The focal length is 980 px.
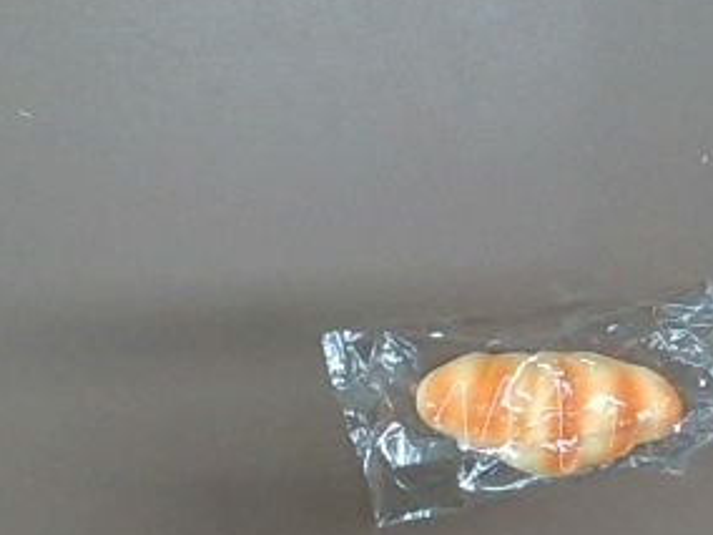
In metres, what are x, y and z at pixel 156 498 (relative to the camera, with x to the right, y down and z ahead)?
(-0.105, 0.122, 0.503)

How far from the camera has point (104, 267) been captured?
1.601 feet

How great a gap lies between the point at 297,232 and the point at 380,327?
0.06 m

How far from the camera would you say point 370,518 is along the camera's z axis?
506 mm

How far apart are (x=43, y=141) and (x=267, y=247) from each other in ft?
0.39

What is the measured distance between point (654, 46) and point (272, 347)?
23.5cm

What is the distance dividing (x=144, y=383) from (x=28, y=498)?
0.09 metres

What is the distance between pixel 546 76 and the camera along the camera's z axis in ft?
1.57

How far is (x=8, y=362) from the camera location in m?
0.49

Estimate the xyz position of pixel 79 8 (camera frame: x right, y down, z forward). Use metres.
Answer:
(-0.129, -0.119, 0.471)

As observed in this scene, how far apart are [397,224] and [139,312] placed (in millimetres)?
137

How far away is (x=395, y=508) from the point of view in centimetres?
49.9

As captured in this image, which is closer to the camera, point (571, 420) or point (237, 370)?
point (571, 420)

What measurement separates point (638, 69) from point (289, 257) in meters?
0.19

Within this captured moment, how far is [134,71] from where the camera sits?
475 mm

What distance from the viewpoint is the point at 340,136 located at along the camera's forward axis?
481 mm

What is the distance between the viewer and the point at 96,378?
0.49 meters

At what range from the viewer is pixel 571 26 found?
47.5cm

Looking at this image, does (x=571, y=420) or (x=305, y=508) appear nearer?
(x=571, y=420)

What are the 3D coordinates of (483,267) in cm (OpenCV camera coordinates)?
(6.3, 0.1, 49.0)
